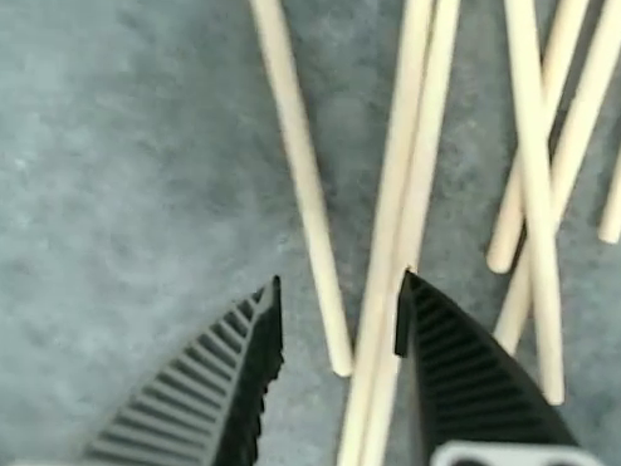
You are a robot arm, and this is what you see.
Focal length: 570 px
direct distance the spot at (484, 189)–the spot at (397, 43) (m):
0.04
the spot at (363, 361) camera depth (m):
0.15
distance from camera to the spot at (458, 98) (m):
0.13
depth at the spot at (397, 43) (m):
0.13
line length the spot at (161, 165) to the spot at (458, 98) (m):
0.08
